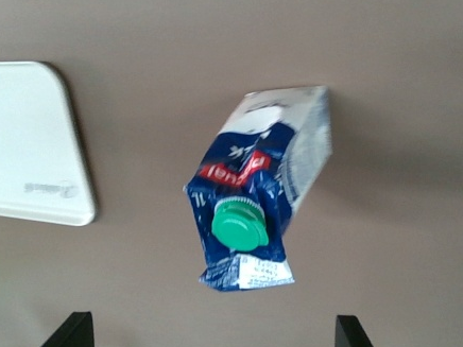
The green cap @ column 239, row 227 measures 30 mm across.
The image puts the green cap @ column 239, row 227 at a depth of 222 mm.
